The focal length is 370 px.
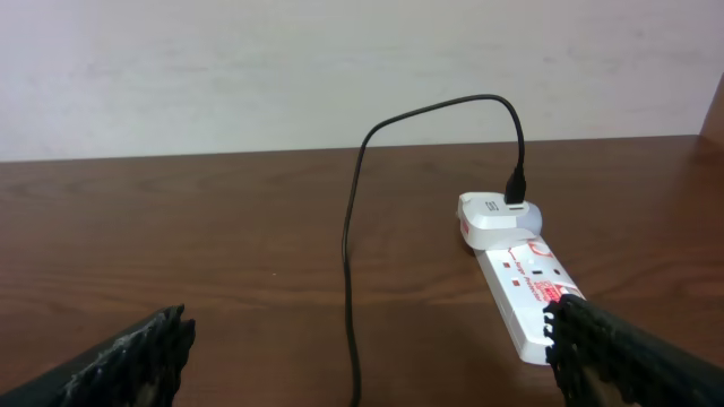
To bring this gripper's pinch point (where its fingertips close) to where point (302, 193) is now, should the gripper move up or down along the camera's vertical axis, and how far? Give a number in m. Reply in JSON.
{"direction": "up", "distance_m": 0.045}

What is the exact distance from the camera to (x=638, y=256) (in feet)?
1.18

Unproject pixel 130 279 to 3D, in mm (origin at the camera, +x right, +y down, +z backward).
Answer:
(-228, 78, -365)

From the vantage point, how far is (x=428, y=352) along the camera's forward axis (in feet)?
0.91

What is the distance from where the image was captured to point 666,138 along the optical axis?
0.60m

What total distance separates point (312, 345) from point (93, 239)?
1.040 feet

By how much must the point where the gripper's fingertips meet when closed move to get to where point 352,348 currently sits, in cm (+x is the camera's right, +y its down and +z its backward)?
(-0.5, 7.9, -18.8)

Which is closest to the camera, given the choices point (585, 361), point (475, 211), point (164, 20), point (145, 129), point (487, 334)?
point (585, 361)

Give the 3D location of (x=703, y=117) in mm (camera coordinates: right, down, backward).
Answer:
(564, -139, -596)

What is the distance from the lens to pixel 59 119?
592mm

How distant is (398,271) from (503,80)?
0.38 metres

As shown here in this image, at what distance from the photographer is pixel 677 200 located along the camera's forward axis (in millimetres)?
441

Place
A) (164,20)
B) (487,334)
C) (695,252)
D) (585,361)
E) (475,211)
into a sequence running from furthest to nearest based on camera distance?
(164,20), (695,252), (475,211), (487,334), (585,361)

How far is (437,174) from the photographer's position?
0.52 meters

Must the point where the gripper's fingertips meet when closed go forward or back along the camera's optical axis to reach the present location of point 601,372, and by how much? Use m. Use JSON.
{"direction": "back", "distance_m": 0.023}

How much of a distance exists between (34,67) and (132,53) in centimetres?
15.7

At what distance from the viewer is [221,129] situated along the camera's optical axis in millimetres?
599

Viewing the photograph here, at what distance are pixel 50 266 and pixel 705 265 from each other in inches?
26.01

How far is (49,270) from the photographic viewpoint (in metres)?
0.38

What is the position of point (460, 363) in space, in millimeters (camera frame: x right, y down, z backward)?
(75, 119, -268)

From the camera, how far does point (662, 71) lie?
0.56 m

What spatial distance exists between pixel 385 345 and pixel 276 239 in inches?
7.17

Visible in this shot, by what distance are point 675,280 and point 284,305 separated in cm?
35.3

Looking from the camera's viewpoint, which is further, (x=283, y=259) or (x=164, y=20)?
(x=164, y=20)

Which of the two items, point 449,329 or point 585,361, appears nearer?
point 585,361

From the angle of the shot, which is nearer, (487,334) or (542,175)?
(487,334)

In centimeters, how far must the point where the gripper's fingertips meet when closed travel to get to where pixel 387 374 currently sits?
19.2
